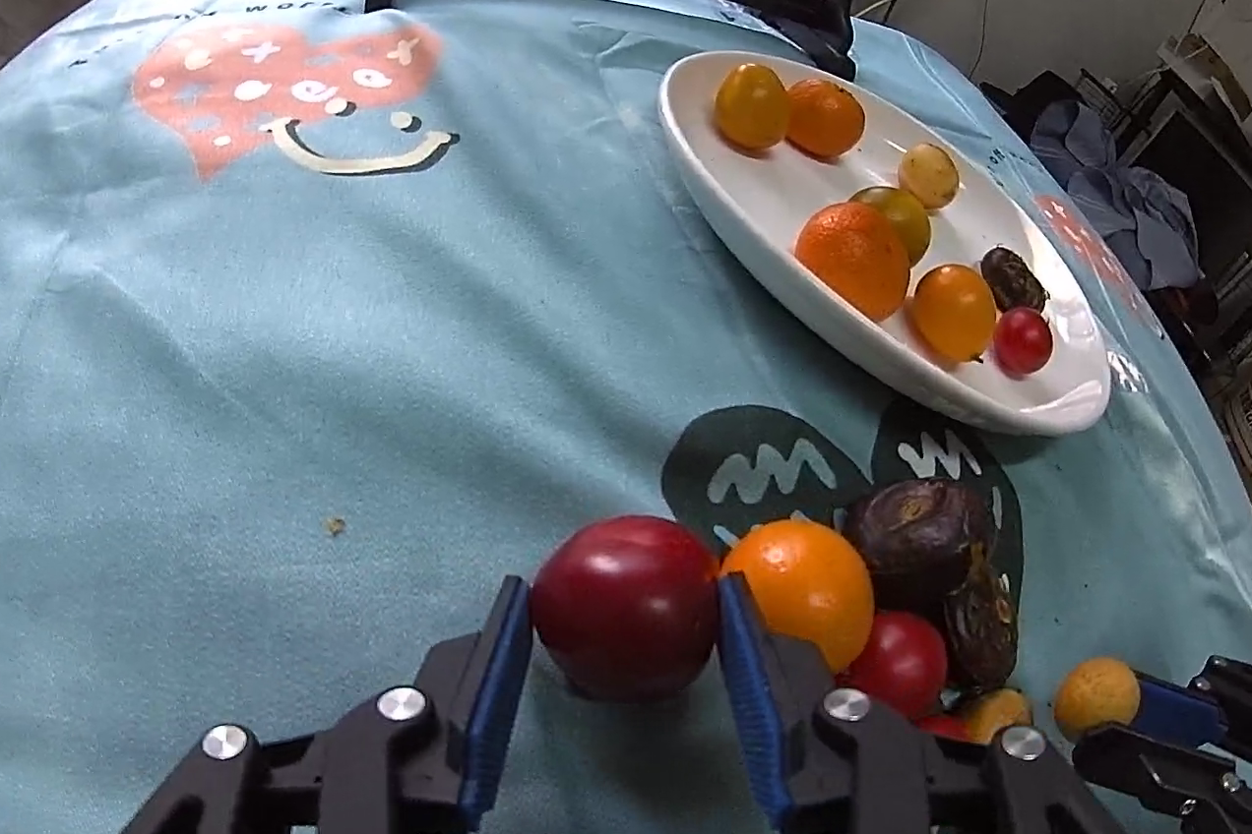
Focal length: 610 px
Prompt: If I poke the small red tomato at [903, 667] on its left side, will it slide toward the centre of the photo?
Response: No

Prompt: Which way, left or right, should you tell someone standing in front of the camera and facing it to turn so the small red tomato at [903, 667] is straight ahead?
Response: Left

